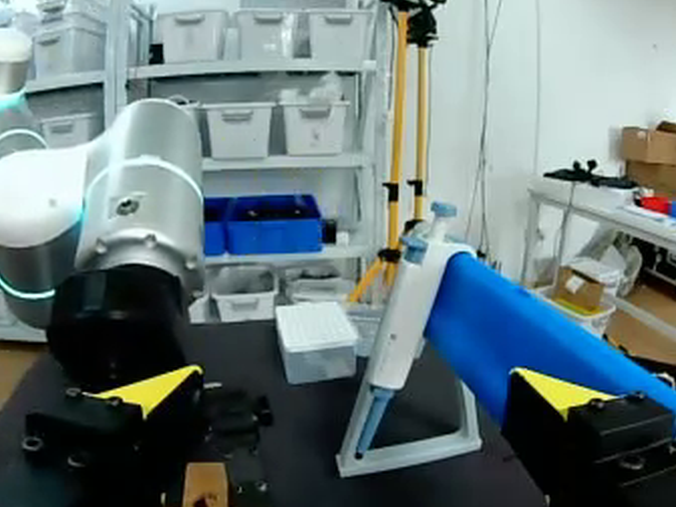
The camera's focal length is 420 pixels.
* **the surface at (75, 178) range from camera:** 29 cm
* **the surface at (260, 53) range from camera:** 167 cm
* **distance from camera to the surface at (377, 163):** 185 cm
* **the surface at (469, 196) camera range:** 258 cm
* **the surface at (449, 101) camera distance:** 238 cm
